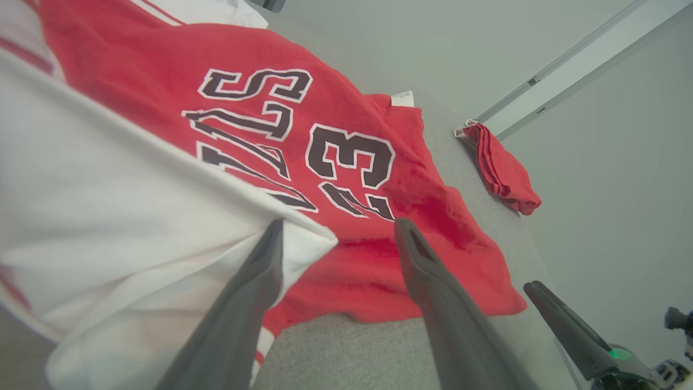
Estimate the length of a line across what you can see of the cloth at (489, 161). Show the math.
True size ≈ 17.4 cm
Opposite edges: (463, 133), (534, 209)
Size in the image = √((534 - 463)² + (209 - 133)²) = 104 px
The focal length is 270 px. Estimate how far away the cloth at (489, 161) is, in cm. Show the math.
Distance from the camera = focal length · true size / size in the image = 270 · 17.4 / 104 = 45.2 cm
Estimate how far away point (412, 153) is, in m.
0.215
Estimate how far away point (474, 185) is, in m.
0.377
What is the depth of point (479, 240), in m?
0.240
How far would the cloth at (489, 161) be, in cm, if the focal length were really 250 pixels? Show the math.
Distance from the camera = focal length · true size / size in the image = 250 · 17.4 / 104 = 41.8 cm
